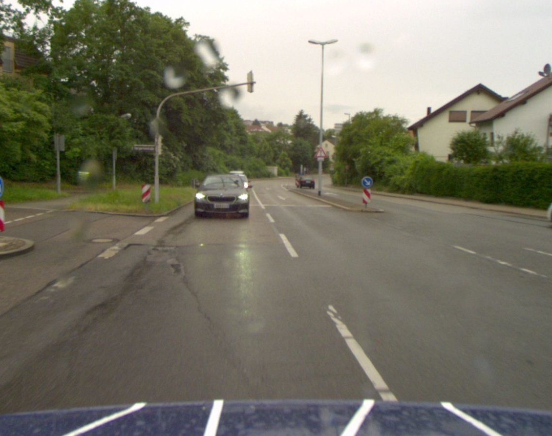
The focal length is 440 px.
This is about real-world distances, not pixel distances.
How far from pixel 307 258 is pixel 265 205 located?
525 inches

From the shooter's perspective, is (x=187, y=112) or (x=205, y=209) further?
(x=187, y=112)

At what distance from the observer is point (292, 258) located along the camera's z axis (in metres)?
8.53

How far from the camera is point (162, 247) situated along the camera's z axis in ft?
32.3

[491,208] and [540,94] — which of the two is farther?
[540,94]

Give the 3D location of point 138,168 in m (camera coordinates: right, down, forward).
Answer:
(-12.52, -4.41, 38.12)

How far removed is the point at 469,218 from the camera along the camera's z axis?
59.0 feet

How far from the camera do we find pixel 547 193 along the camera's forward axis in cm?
2264

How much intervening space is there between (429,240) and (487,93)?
52.1 meters

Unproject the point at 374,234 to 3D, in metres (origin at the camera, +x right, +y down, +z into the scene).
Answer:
(2.47, 0.38, 12.33)

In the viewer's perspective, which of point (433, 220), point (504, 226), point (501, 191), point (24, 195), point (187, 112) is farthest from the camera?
point (187, 112)

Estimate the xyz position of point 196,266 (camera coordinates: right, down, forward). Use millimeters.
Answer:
(-1468, 835, 7785)

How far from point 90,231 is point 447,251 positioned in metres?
8.67

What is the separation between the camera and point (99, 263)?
7933mm

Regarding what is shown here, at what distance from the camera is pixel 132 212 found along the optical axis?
15246 millimetres

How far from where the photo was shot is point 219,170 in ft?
206

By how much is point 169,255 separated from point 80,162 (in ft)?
83.4

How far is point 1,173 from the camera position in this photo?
26752mm

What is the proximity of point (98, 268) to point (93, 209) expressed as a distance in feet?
27.9

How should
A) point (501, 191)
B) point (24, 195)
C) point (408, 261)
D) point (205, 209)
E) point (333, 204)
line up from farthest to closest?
point (501, 191), point (333, 204), point (24, 195), point (205, 209), point (408, 261)

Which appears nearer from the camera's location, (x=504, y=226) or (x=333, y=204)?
(x=504, y=226)

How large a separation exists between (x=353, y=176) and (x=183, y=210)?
4639 centimetres

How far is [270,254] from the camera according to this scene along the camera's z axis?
8.95 metres
